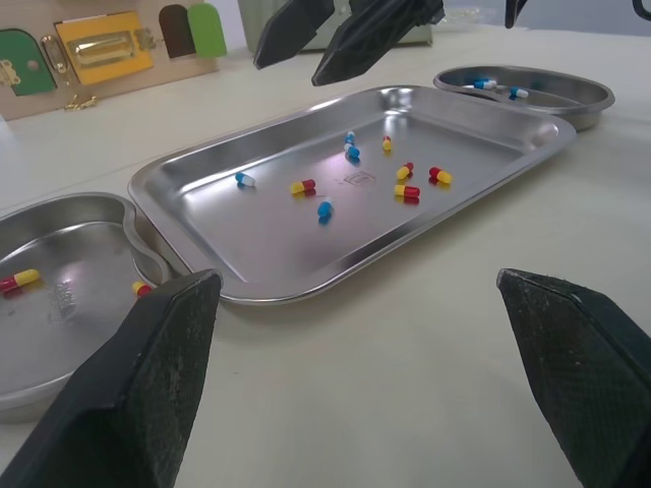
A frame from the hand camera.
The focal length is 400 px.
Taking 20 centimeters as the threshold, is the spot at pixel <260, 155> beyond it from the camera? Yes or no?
Yes
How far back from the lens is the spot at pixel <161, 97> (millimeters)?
539 millimeters from the camera.
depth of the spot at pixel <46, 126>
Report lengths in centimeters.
47.6 centimeters, roughly.
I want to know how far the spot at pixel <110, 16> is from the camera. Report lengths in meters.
Depth: 0.510 meters.
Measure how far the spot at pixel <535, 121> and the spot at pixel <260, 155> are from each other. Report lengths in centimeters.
22.7 centimeters or so.
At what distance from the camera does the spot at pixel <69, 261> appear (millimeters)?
About 247 millimeters from the camera.
